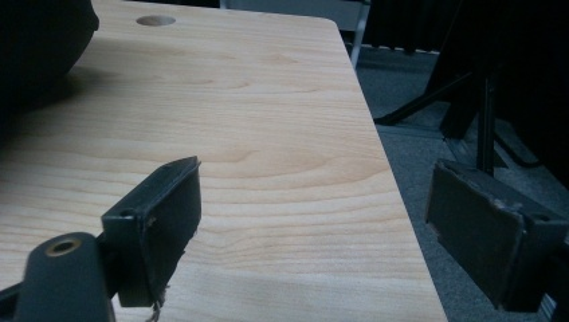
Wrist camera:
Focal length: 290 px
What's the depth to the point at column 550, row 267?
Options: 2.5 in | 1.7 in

2.5 in

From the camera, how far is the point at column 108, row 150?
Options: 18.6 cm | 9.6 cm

18.6 cm

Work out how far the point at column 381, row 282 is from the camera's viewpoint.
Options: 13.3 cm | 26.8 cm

13.3 cm

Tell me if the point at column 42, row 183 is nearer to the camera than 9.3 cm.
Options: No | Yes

No

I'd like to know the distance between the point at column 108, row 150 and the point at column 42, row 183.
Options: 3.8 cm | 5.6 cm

3.8 cm

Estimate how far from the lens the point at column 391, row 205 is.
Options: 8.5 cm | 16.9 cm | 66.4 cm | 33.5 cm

16.9 cm

